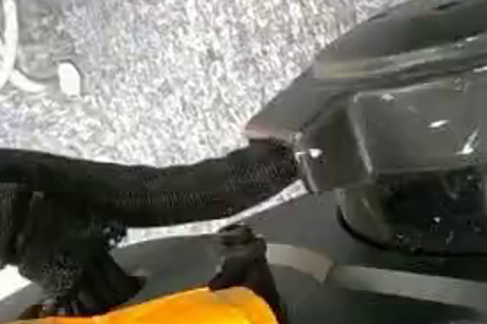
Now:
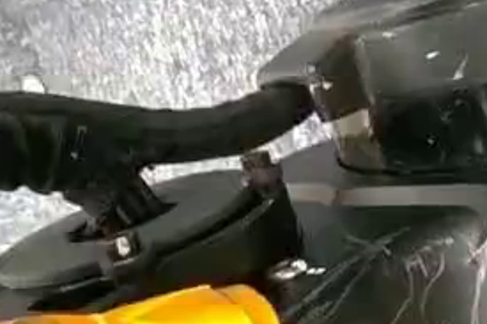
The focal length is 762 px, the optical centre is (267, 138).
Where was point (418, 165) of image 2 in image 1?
[424, 243]
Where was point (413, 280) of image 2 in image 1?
out of view
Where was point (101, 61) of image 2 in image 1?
[135, 48]
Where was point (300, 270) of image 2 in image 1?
out of view
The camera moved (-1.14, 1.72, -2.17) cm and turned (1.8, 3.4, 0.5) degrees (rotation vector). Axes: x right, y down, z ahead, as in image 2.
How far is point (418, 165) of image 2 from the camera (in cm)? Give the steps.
In image 1: (424, 243)
Lens distortion: small
With the camera's turn undone = (424, 243) rotated by (-1.8, -3.4, -0.5) degrees = (379, 265)
Disparity in y = 265 − 165 = 100 px
Pixels from centre = 265 − 138 = 127 px
Depth = (focal length × move down − pixels from centre × move ahead) ÷ disparity = (762 × 1.72 − 127 × (-2.17)) ÷ 100 = (1310.64 − (-275.59)) ÷ 100 = 1586.23 ÷ 100 = 15.9 cm
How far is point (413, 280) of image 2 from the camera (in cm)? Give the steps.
In image 1: out of view, so can't triangulate
Depth by eye ≈ 13.1 cm
